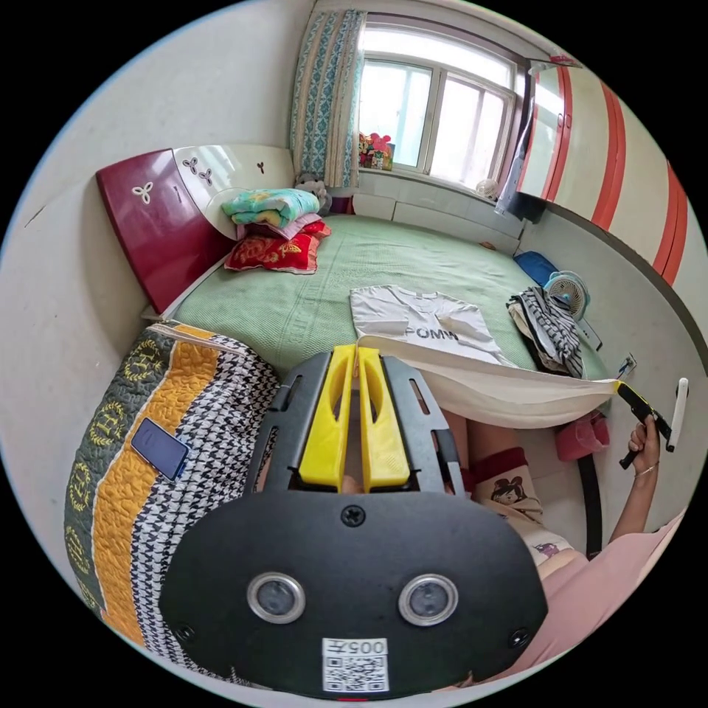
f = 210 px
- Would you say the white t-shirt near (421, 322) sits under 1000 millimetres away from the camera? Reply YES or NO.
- YES
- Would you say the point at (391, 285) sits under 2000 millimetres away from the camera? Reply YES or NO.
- YES
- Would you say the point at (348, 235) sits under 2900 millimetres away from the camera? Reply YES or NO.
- YES
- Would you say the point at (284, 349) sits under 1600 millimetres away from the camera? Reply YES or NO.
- YES
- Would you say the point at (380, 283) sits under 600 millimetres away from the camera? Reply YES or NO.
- NO
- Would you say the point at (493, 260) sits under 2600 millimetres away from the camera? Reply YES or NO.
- YES
